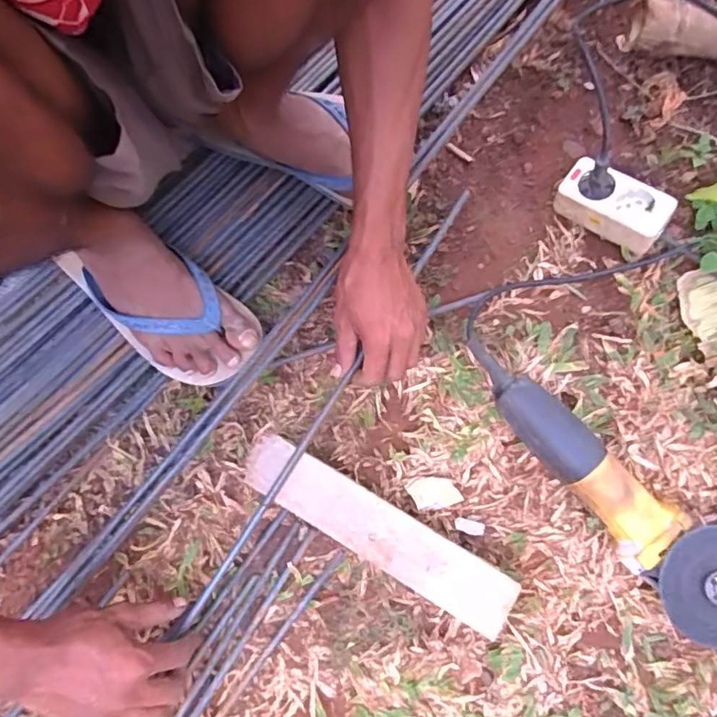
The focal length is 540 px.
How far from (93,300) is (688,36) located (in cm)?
69.4

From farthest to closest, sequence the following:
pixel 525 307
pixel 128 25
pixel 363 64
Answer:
pixel 525 307 > pixel 363 64 > pixel 128 25

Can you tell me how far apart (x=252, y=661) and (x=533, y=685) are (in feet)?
0.892

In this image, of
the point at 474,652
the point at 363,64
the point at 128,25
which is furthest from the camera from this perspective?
the point at 474,652

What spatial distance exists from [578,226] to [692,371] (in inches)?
7.64

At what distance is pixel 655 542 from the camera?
478 mm

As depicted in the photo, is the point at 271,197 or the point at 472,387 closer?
the point at 472,387

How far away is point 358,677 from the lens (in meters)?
0.508

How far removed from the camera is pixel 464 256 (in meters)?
0.620

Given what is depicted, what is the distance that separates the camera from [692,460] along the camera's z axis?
55.2 centimetres

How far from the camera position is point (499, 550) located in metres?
0.544

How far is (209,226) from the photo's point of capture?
24.19 inches

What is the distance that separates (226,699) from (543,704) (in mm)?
305

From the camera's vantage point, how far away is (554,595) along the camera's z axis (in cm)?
52.8

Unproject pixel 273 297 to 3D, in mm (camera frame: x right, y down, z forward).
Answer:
(-95, -68, 615)

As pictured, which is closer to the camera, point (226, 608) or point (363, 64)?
point (363, 64)

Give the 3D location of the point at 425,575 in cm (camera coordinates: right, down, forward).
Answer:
(6.4, 20.4, 50.1)

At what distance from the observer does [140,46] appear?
1.179 feet

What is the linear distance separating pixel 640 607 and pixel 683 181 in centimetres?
46.0

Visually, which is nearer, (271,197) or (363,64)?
(363,64)

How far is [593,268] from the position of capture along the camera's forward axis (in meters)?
0.591

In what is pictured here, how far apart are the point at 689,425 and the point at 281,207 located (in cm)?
50.0

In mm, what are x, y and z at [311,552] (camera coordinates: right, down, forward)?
(-47, 196, 543)
